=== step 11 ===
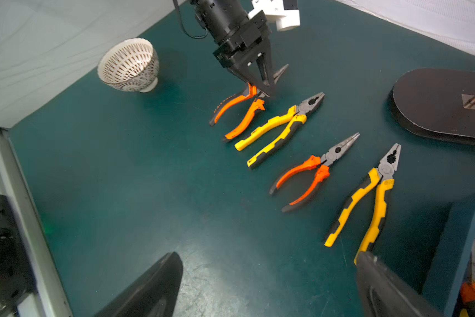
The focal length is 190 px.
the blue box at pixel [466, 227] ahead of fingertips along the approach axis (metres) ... 0.085
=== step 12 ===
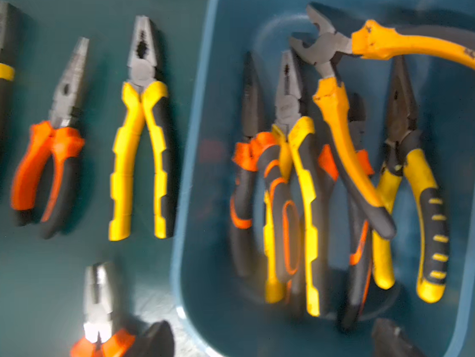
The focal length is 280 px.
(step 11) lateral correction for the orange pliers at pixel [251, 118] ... left
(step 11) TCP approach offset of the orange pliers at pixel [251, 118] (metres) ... 0.277
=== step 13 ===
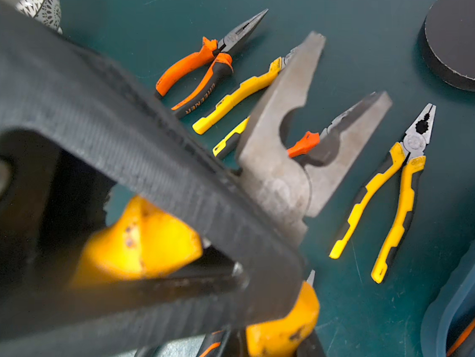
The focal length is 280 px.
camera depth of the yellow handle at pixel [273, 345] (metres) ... 0.076
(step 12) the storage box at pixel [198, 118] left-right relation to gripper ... left
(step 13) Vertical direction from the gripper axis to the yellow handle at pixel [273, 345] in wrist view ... up
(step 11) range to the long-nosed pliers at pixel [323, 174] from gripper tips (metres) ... 0.208
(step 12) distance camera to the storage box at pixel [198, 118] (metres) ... 0.171
